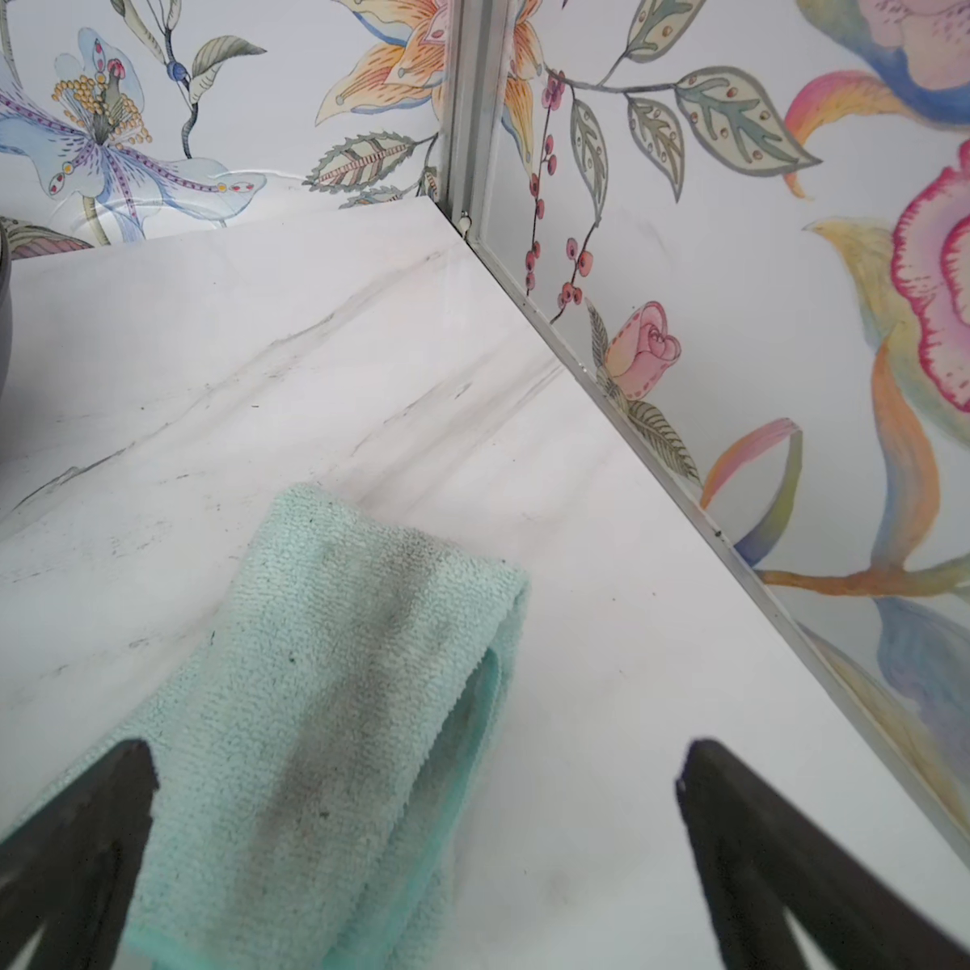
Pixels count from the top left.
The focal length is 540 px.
Q: How far does the hand have to reach forward to get level with the cloth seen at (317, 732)?
A: The cloth is 5.3 cm ahead.
Q: Lateral offset, tool tip to the cloth?
A: About 3.2 cm to the left, I think.
